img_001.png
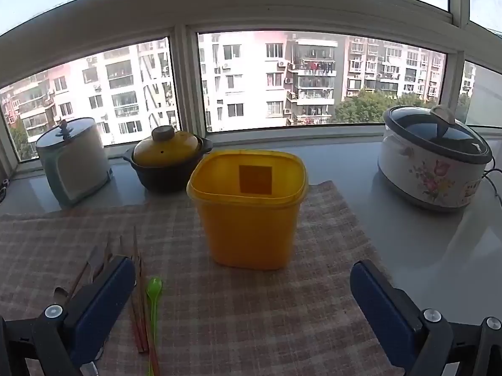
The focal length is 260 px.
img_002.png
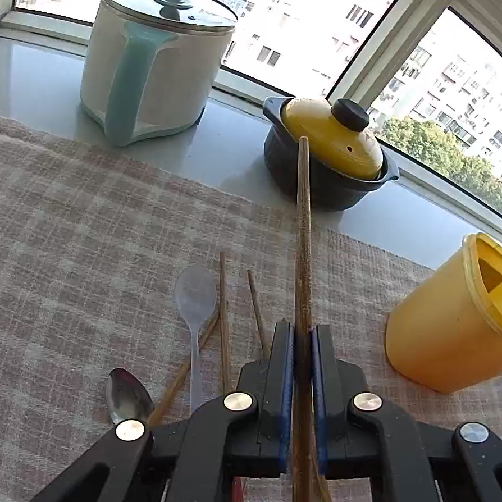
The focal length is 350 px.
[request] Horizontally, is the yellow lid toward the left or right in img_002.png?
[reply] right
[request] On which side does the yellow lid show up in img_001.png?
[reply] left
